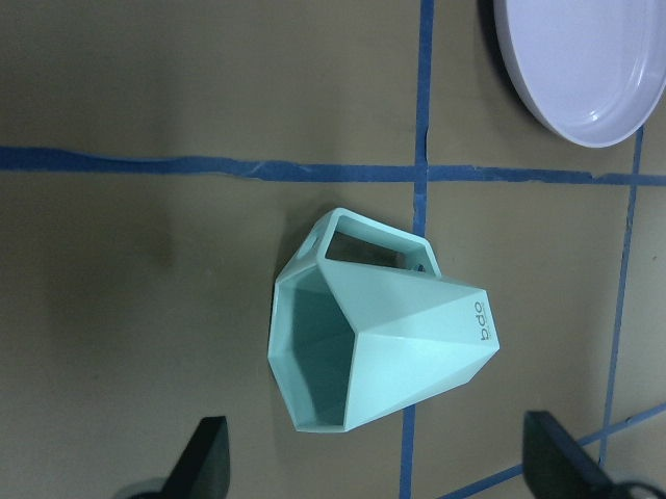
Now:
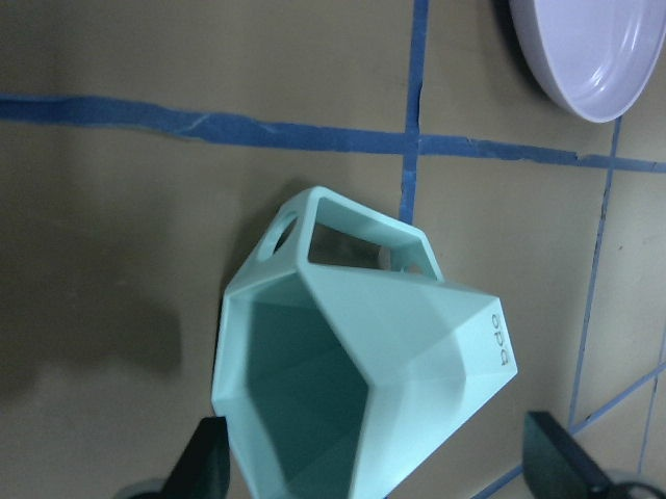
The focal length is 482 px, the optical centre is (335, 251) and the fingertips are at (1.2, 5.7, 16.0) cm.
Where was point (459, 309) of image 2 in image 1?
[440, 294]
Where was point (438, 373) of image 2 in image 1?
[414, 335]
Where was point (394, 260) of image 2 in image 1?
[407, 262]
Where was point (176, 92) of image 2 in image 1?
[241, 149]
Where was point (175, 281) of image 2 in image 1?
[242, 272]
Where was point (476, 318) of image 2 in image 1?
[457, 302]
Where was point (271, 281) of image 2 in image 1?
[302, 272]
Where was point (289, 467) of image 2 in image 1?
[320, 404]
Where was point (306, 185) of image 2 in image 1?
[333, 207]
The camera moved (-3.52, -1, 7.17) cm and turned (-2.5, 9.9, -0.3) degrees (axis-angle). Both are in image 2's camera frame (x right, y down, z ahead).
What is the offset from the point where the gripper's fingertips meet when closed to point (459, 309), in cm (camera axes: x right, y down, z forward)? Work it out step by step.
In image 1: (440, 294)
Lens distortion: small
Without the rotation = (440, 294) rotated by (2.5, -9.9, 0.3) degrees = (355, 272)
Shift in x = 355 − 459 = -104 px
Pixels from centre = 355 − 335 = 20 px
Depth = (focal length × move right − pixels from centre × move ahead) / shift = (482 × (-3.52) − 20 × 7.17) / (-104) = (-1696.64 − 143.4) / (-104) = -1840.04 / (-104) = 17.7 cm
Right of the camera = (x − centre x) × depth / focal length = (459 − 335) × 17.7 / 482 = 4.6 cm
Down from the camera = (y − centre y) × depth / focal length = (309 − 251) × 17.7 / 482 = 2.1 cm
From the fingertips = (right, down, depth) − fingertips = (4.6, 2.1, 17.7) − (1.2, 5.7, 16.0) = (3.4, -3.6, 1.7) cm
Between the fingers? no
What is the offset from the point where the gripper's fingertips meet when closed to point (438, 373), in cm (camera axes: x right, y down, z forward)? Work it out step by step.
In image 1: (414, 335)
Lens distortion: small
Without the rotation = (414, 335) rotated by (2.5, -9.9, 0.3) degrees = (329, 313)
Shift in x = 329 − 438 = -109 px
Pixels from centre = 329 − 335 = -6 px
Depth = (focal length × move right − pixels from centre × move ahead) / shift = (482 × (-3.52) − (-6) × 7.17) / (-109) = (-1696.64 − (-43.02)) / (-109) = -1653.62 / (-109) = 15.2 cm
Right of the camera = (x − centre x) × depth / focal length = (438 − 335) × 15.2 / 482 = 3.2 cm
Down from the camera = (y − centre y) × depth / focal length = (373 − 251) × 15.2 / 482 = 3.8 cm
From the fingertips = (right, down, depth) − fingertips = (3.2, 3.8, 15.2) − (1.2, 5.7, 16.0) = (2.0, -1.9, -0.8) cm
Between the fingers? no
